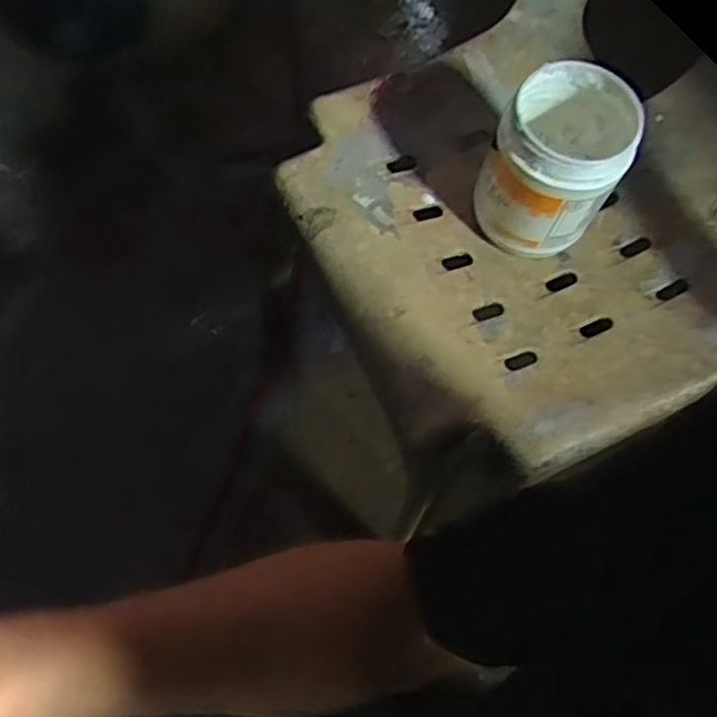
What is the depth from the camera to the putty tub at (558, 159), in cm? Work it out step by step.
Opposite edges: (611, 71), (495, 245)
Real size across the view: about 16.3 cm
Size in pixels = sqrt((611 - 495)^2 + (245 - 71)^2) = 209 px
Focal length: about 760 px
Distance = focal length * real size / size in pixels = 760 * 16.3 / 209 = 59.3 cm
